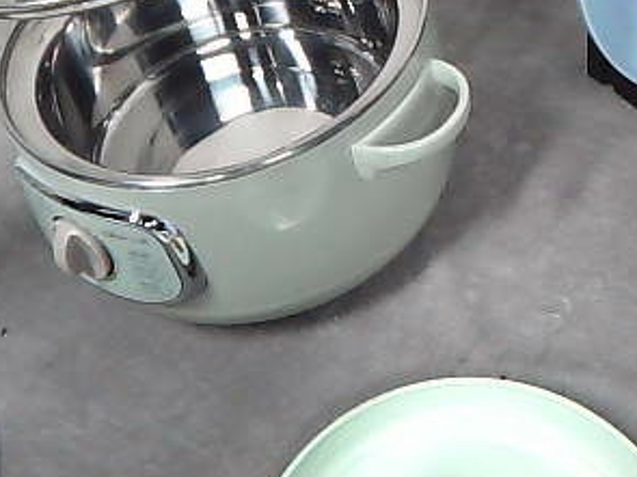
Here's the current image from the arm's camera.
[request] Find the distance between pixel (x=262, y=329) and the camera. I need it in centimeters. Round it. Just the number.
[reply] 56
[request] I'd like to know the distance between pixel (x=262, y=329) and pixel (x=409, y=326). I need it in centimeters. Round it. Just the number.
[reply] 8
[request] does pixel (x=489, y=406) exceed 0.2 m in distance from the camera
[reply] Yes
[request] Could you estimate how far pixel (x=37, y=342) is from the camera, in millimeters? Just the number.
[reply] 588
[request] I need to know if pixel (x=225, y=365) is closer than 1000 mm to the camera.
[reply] Yes
